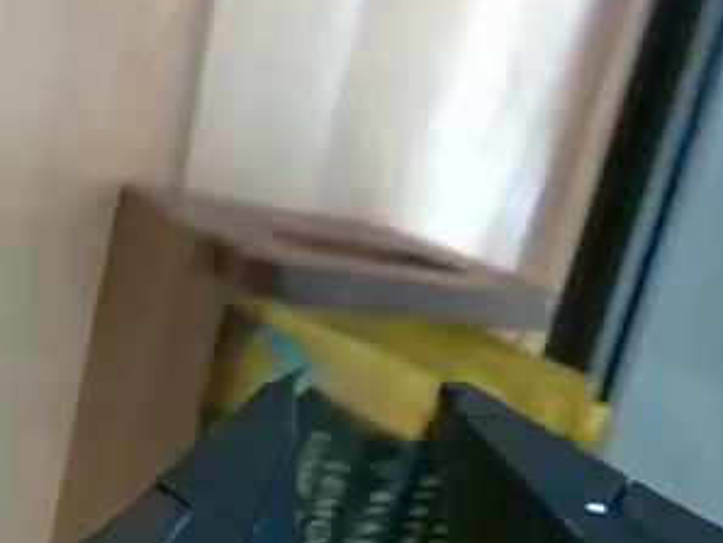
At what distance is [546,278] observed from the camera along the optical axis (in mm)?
251

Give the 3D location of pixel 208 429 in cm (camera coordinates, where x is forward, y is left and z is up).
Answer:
(13.9, 2.7, -2.8)

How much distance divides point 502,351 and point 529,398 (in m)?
0.012

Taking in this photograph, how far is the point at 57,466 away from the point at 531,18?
0.169 m

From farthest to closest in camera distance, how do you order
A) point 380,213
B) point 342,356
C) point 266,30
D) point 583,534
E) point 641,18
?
point 641,18 → point 380,213 → point 266,30 → point 342,356 → point 583,534

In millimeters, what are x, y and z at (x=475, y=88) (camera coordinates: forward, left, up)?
(217, -30, 49)

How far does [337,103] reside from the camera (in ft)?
0.644

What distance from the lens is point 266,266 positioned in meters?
0.130

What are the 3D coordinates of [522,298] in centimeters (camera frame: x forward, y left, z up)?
(15.6, -3.1, -0.5)

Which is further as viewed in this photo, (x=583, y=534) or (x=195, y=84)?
(x=195, y=84)

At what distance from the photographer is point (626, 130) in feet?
0.810

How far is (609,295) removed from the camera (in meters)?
0.247

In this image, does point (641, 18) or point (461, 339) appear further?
point (641, 18)

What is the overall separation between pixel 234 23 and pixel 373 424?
0.098m

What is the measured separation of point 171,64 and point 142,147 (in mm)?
19

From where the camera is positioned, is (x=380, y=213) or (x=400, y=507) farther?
(x=380, y=213)

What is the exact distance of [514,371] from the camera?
5.64 inches

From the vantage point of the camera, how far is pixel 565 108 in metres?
0.236

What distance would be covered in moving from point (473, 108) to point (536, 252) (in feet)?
0.172

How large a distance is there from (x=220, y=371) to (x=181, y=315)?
0.017 meters

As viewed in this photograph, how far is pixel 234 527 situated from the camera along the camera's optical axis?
0.215ft

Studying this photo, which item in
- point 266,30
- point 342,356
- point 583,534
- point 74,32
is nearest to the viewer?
point 583,534

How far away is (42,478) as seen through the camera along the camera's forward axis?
0.595 ft
